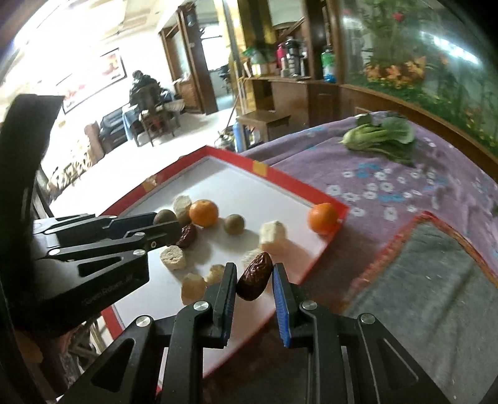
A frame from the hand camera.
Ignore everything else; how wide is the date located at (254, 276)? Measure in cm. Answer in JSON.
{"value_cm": 1.7}
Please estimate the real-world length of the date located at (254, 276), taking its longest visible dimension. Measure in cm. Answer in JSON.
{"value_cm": 3.3}
